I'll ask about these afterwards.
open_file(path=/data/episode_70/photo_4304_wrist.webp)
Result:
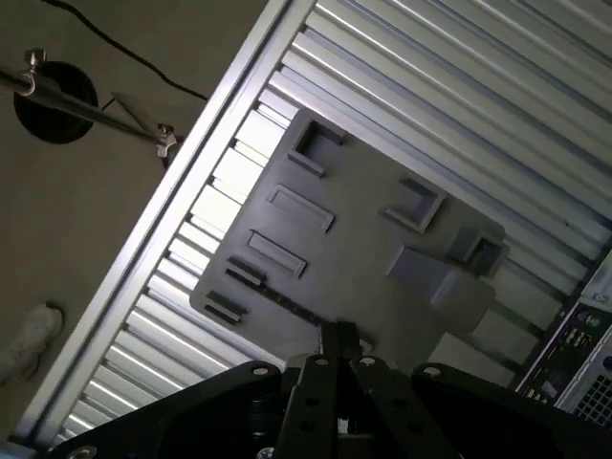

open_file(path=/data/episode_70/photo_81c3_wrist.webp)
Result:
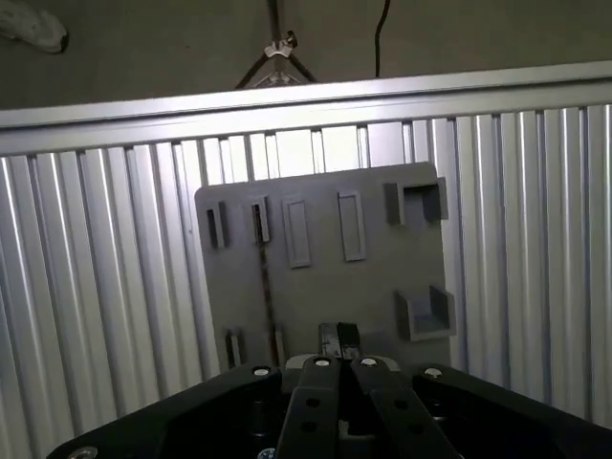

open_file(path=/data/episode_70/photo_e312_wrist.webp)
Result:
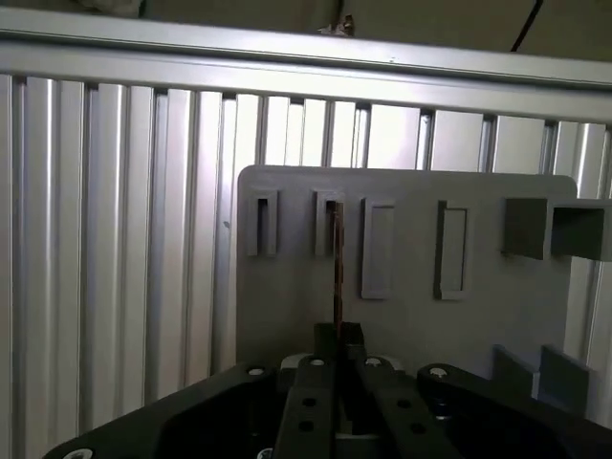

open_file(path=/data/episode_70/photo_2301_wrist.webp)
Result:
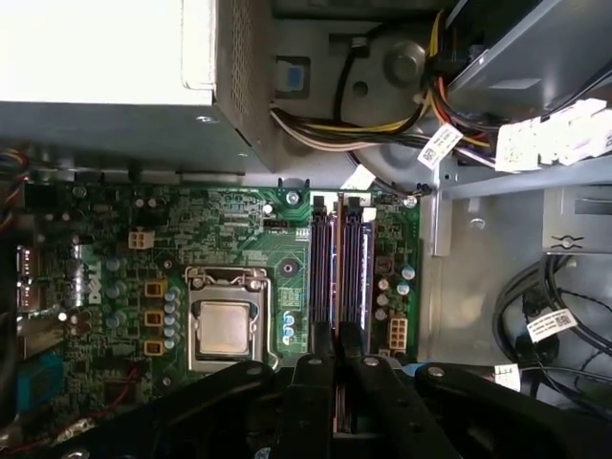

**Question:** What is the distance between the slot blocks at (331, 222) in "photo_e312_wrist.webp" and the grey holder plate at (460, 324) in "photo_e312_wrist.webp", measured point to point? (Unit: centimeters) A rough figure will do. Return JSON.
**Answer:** {"answer_cm": 10}

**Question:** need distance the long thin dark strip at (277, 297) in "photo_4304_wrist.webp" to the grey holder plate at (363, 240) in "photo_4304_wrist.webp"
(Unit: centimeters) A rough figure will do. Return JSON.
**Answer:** {"answer_cm": 9}

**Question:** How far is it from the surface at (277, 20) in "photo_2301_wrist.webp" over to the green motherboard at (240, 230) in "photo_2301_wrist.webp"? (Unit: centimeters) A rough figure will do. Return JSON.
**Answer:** {"answer_cm": 13}

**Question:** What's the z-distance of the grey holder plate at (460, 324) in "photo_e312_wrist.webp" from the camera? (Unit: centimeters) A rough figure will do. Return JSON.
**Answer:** {"answer_cm": 23}

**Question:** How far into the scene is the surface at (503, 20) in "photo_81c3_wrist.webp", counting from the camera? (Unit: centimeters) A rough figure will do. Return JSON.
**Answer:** {"answer_cm": 108}

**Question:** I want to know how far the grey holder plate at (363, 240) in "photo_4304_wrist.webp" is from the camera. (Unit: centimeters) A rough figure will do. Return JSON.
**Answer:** {"answer_cm": 34}

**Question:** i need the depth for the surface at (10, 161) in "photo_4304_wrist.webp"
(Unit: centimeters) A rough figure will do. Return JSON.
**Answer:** {"answer_cm": 111}

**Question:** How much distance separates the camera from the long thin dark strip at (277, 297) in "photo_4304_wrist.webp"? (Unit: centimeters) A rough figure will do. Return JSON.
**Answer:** {"answer_cm": 33}

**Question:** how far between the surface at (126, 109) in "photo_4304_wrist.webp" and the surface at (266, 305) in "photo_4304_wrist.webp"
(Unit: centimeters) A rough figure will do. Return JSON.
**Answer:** {"answer_cm": 100}

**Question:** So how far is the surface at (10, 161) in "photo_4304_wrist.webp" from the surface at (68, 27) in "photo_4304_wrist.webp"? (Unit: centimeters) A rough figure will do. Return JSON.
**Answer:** {"answer_cm": 43}

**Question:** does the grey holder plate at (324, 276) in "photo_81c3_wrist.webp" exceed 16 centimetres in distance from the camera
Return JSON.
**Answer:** {"answer": true}

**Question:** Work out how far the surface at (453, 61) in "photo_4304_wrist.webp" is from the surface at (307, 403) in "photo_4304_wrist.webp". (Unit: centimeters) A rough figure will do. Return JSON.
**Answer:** {"answer_cm": 34}

